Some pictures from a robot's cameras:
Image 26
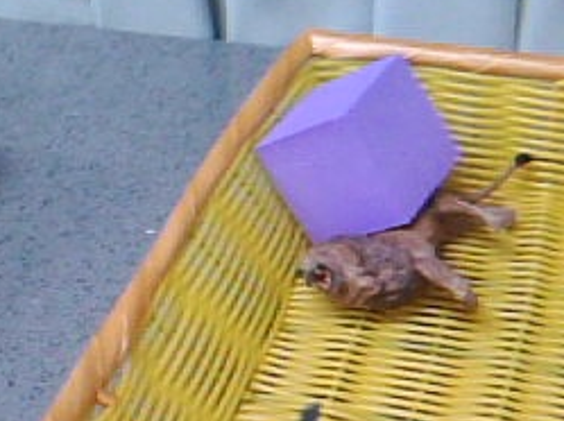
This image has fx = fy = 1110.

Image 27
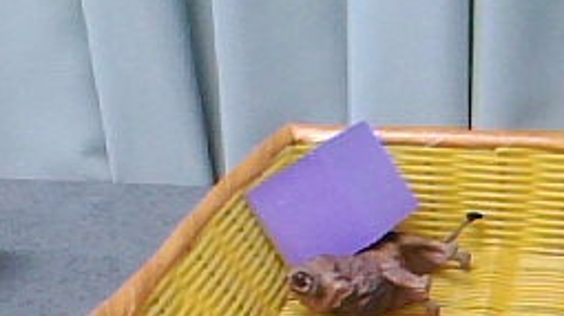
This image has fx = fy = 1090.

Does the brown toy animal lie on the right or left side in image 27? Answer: right
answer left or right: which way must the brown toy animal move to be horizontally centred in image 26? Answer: left
